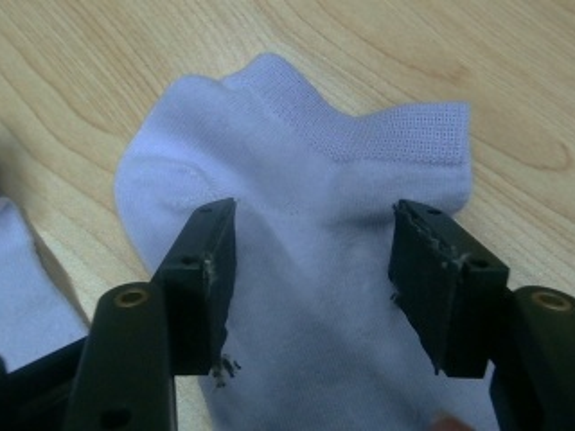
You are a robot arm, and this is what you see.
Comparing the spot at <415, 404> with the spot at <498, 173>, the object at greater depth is the spot at <498, 173>.
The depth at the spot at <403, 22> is 13 cm.
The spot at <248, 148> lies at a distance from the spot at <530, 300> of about 7 cm.
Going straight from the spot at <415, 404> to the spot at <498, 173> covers 7 cm.
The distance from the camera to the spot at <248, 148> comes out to 10 cm.
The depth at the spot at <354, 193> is 10 cm.
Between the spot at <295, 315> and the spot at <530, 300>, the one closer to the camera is the spot at <530, 300>.
